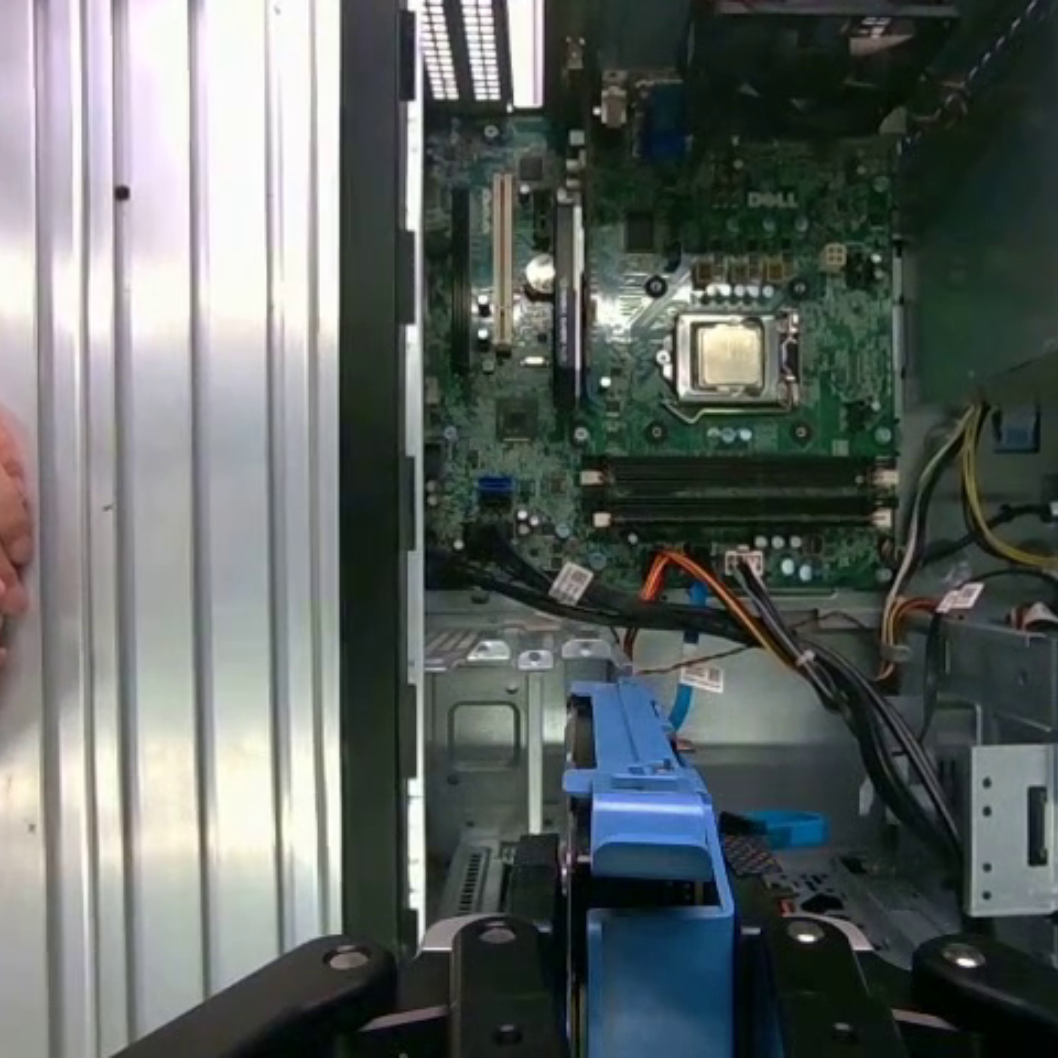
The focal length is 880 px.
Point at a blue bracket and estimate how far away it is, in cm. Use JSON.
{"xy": [660, 959], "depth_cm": 12.1}
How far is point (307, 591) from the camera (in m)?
0.46
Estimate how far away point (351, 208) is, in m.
0.29
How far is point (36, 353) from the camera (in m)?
0.46
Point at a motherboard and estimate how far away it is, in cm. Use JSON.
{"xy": [660, 329], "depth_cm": 45.2}
